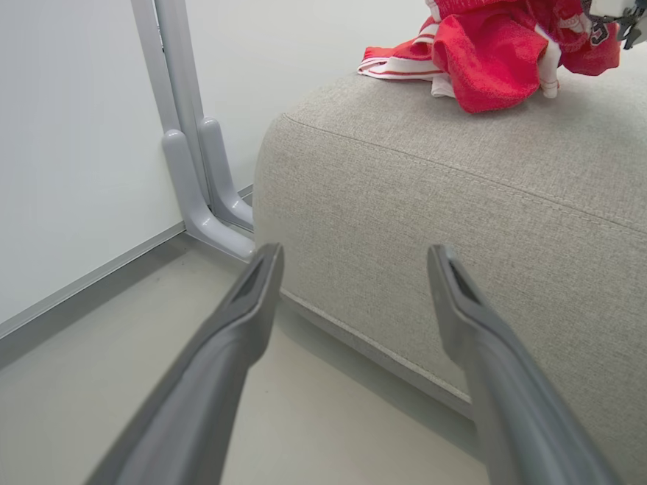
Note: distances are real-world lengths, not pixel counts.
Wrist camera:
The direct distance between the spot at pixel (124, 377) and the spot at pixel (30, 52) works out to 16 in.
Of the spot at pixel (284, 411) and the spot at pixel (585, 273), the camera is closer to the spot at pixel (585, 273).
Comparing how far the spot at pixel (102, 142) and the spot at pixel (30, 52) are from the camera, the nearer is the spot at pixel (30, 52).
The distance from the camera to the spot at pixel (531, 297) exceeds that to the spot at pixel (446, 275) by 7 in.
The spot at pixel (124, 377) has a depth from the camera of 19 in.
